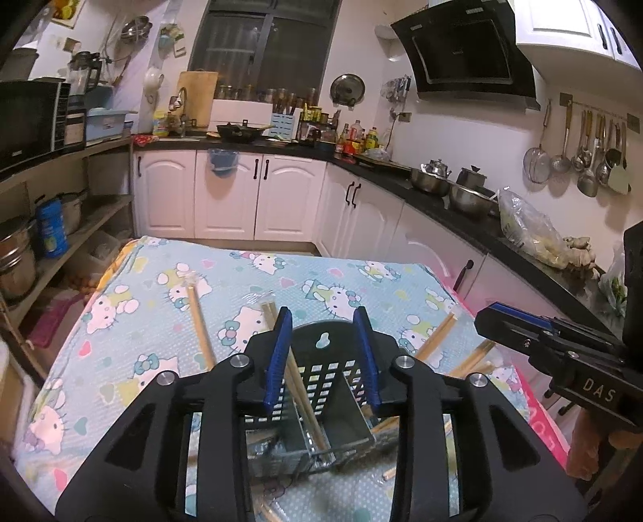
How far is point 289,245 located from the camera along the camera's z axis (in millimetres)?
1732

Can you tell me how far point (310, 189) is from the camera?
1.562 meters

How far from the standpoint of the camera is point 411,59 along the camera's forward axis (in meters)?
1.142

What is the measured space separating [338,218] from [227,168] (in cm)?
70.7

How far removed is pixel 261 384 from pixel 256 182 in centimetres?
149.8

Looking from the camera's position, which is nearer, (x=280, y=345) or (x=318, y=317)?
(x=280, y=345)

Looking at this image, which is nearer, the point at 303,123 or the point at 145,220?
the point at 145,220

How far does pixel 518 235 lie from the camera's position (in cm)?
43.1

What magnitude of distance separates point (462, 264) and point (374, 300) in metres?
0.307

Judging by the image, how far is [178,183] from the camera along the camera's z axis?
127.2 centimetres

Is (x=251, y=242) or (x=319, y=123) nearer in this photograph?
(x=251, y=242)

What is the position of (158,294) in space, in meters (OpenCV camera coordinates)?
(-0.281, 0.068, 0.359)

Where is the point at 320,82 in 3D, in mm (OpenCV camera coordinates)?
(-8, -1457, 1713)

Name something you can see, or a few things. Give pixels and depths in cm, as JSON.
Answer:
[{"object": "blue Hello Kitty cloth", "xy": [248, 289], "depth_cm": 43.5}, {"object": "black perforated utensil basket", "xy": [321, 374], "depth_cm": 19.6}]

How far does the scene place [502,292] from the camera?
46.9 centimetres

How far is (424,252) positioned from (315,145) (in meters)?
1.313

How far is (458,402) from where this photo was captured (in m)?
0.060

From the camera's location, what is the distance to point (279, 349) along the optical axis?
0.089 meters
